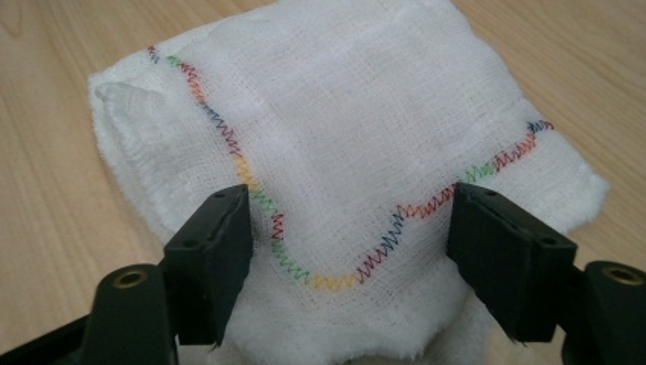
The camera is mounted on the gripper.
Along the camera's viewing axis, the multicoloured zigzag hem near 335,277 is 3.5 inches out.
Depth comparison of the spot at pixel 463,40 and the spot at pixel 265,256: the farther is the spot at pixel 463,40.
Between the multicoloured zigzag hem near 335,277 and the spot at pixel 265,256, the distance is 0.8 inches.
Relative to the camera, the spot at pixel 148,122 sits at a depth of 3.9 inches.
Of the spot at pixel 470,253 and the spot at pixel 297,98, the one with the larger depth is the spot at pixel 297,98.
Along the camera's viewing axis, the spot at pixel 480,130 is 4.2 inches out.
